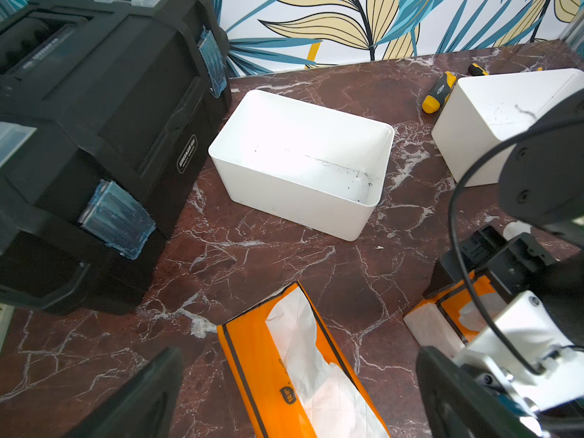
Prompt: how far r the fingers from the tissue box @ <288, 362>
Response: approx. 128 mm

Prompt: Tell me the sideways offset of the orange pack @ <278, 415> relative to the end effector.
Response: 16 mm to the left

Prompt: Tell me the along-axis distance from the gripper's tips to the orange pack @ <278, 415>.
Response: approx. 43 mm

Prompt: In the tool frame, what's the up-or-down component of the offset to the white tissue @ <341, 415> from the tool axis?
Response: 129 mm down

Prompt: What's the sideways correction so the jaws line up with the white tissue @ <341, 415>?
Response: 34 mm to the right

